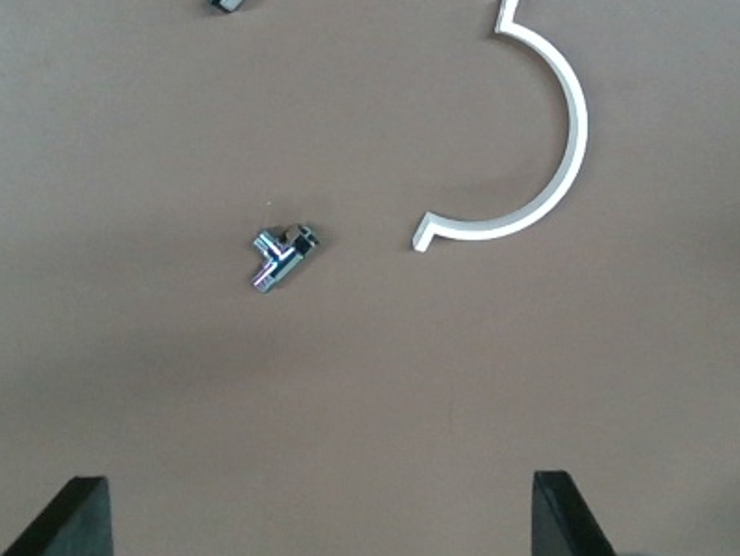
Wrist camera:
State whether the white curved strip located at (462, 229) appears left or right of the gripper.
right

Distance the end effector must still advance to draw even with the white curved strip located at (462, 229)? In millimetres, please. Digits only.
378

